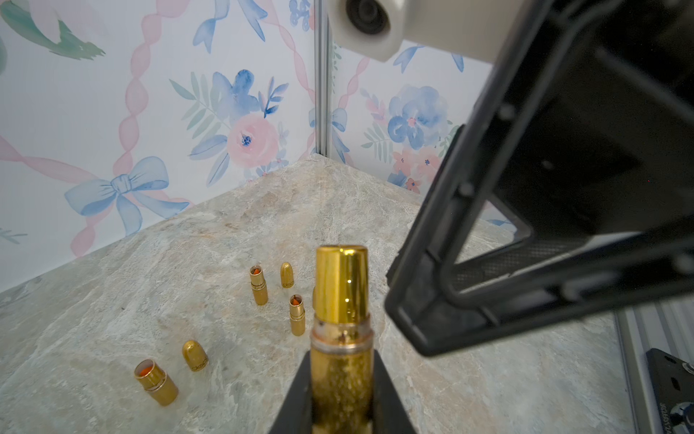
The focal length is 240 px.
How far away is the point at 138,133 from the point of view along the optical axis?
414 millimetres

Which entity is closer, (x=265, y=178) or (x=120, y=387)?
(x=120, y=387)

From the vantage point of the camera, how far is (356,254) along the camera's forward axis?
0.229ft

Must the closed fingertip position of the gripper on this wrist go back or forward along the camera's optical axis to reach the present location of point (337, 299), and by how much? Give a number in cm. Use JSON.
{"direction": "back", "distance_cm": 2.8}

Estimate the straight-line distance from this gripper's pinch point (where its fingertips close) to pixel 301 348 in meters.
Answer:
0.239

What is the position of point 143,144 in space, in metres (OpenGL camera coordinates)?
(-0.347, 0.123, -0.424)

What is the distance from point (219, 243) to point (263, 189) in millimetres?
184

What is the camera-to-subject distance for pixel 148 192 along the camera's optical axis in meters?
0.456

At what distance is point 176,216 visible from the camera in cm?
48.3

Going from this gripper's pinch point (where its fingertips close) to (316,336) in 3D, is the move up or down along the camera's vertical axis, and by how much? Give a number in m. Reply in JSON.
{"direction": "up", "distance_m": 0.020}

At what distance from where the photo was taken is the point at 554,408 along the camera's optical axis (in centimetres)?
27.0

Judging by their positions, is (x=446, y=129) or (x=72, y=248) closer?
(x=72, y=248)

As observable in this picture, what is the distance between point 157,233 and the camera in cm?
44.6

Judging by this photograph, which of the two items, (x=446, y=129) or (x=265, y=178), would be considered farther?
(x=265, y=178)

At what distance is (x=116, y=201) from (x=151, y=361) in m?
0.327

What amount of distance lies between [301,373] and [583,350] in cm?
43.5

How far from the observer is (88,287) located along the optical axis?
0.352 metres

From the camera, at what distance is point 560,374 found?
0.299 meters

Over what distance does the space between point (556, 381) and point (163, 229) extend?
25.13 inches

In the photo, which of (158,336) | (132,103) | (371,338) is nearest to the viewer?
(371,338)

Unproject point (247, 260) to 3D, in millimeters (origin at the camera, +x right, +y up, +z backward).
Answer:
(-160, -64, -412)

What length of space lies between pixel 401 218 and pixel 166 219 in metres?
0.474

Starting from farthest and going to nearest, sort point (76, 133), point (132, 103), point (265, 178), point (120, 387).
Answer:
1. point (265, 178)
2. point (132, 103)
3. point (76, 133)
4. point (120, 387)

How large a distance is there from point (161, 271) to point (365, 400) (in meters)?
0.430

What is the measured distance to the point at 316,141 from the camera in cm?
76.4

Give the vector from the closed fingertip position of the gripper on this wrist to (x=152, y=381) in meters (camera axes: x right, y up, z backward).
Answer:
(-0.178, -0.091, -0.132)

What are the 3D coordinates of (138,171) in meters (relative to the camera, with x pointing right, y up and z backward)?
(-0.363, 0.080, -0.432)
